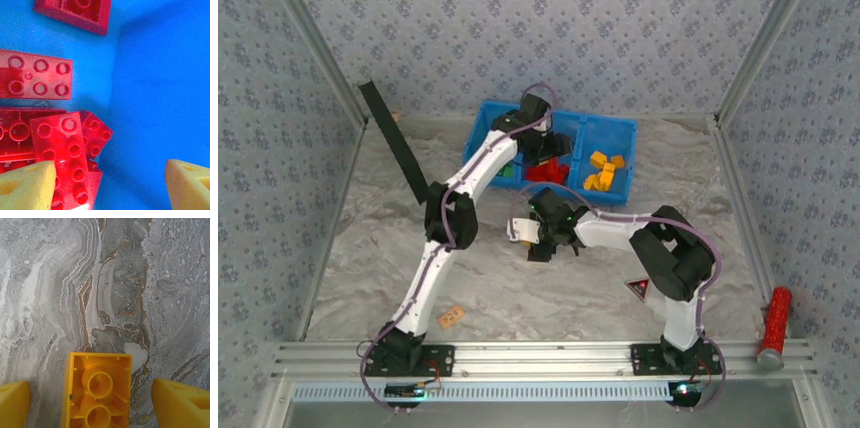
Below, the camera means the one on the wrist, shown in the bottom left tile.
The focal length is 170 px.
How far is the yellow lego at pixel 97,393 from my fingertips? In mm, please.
9

